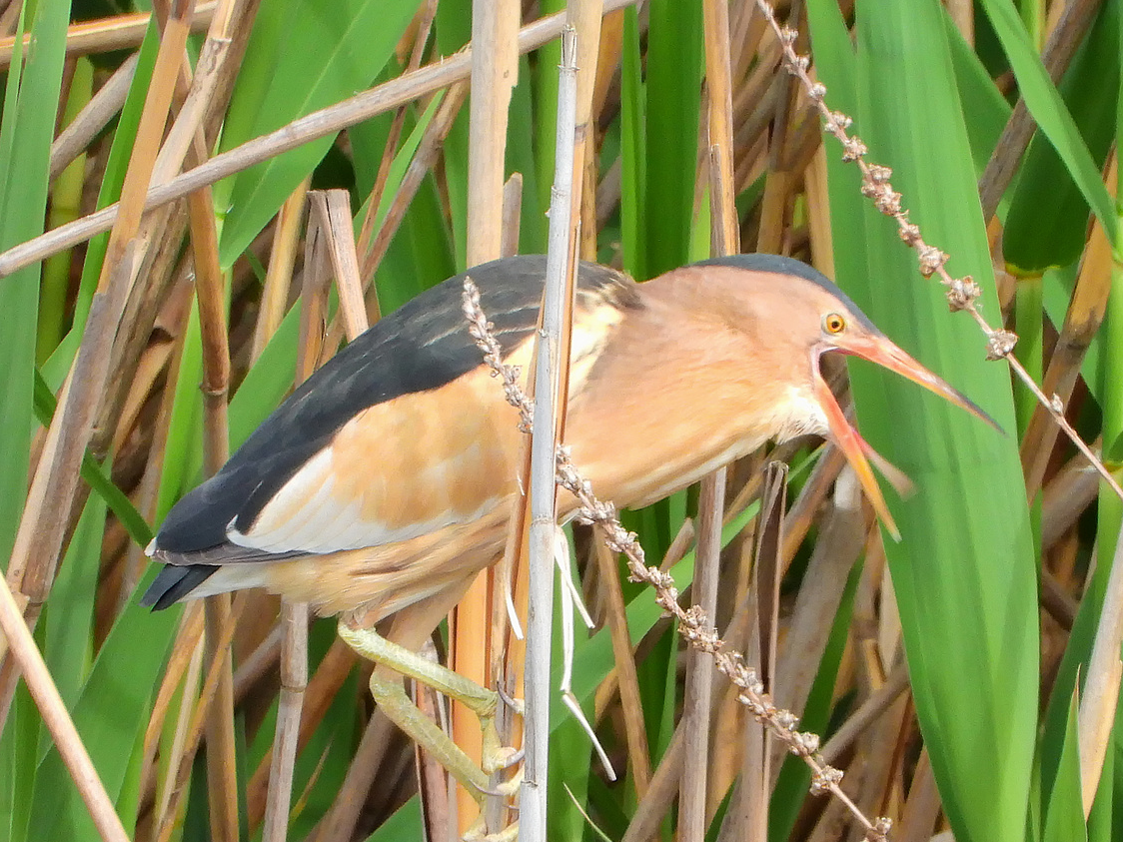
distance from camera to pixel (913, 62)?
Roughly 57.0 cm.

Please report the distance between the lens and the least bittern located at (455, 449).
That's 63.6 cm.

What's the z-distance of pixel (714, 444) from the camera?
Close to 62.8 cm.

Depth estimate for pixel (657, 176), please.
About 66.1 cm.

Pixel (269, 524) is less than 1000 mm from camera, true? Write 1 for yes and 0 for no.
1

